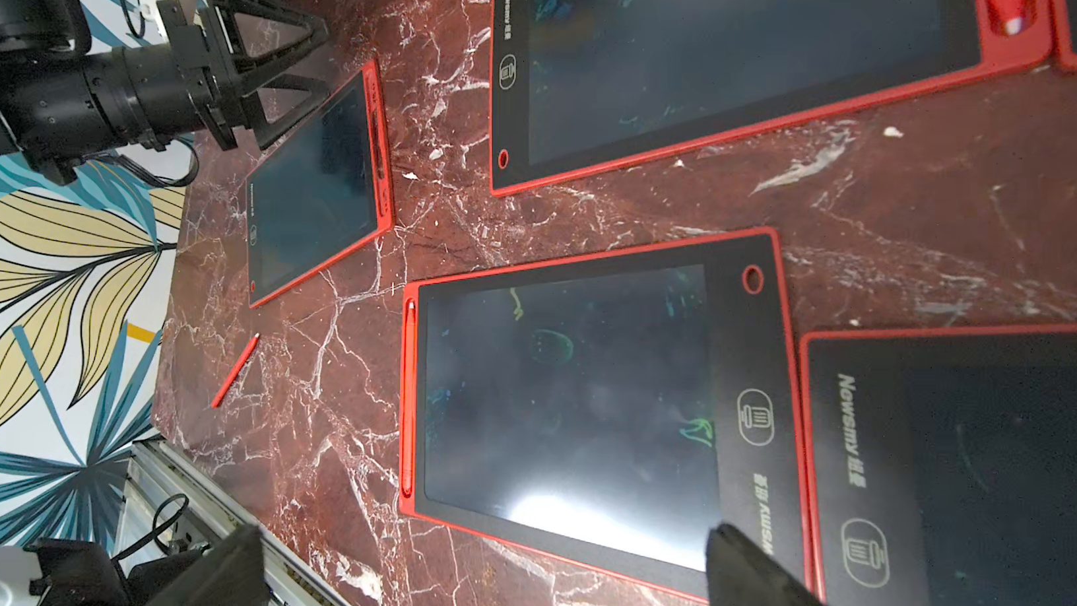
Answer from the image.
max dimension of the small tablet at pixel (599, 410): 22 cm
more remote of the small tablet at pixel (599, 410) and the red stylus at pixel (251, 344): The red stylus
